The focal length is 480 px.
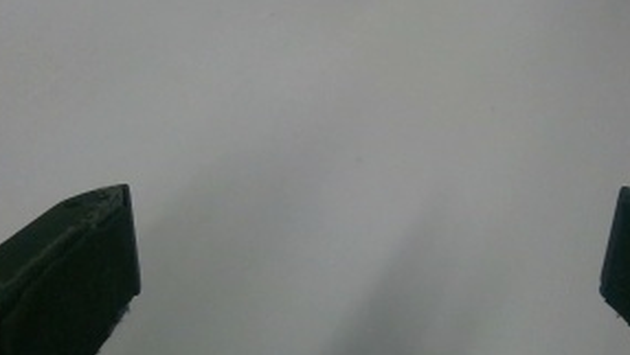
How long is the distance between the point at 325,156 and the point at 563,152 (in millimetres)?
112

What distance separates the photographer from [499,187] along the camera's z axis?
21.0 centimetres

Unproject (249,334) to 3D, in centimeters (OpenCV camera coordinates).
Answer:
(-2.4, 5.7, 17.5)

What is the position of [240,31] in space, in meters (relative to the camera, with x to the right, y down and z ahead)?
(-0.040, -0.079, 0.259)

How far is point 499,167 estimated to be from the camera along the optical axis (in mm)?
216

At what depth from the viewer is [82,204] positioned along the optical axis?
7.9 cm

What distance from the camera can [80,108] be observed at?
22.8 centimetres

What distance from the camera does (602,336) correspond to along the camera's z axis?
0.578 ft

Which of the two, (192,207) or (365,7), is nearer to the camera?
(192,207)

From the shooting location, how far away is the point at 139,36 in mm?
255

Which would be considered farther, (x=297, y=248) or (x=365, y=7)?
(x=365, y=7)

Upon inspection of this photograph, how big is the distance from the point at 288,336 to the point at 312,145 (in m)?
0.086

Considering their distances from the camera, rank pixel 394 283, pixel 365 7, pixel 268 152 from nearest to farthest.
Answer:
pixel 394 283
pixel 268 152
pixel 365 7

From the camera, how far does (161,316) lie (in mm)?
177

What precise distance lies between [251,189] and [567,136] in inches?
6.01

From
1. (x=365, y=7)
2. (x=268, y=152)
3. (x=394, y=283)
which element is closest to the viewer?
(x=394, y=283)

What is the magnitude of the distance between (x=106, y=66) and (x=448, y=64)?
177 mm

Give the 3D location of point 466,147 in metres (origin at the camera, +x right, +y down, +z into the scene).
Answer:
(0.071, -0.014, 0.221)

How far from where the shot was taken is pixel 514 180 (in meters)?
0.212

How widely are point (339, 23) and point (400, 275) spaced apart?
0.487 feet

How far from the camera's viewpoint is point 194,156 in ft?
0.705

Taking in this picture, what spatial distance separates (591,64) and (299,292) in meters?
0.200

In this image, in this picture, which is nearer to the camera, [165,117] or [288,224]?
[288,224]
